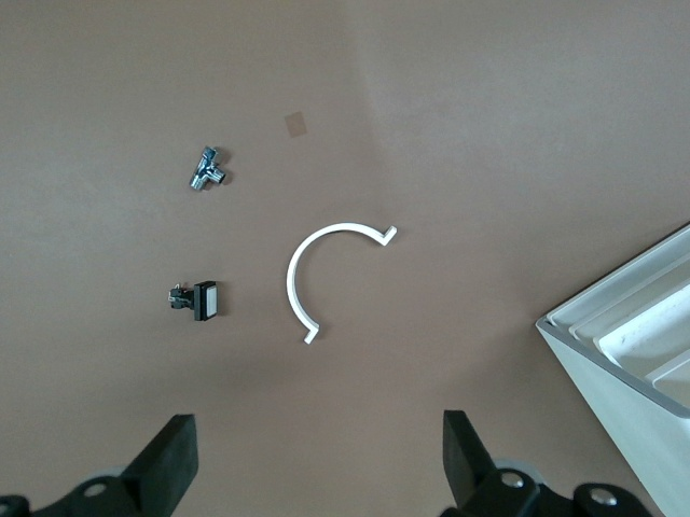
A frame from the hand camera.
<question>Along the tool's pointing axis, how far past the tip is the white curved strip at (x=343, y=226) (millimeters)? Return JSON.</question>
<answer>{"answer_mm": 408}</answer>
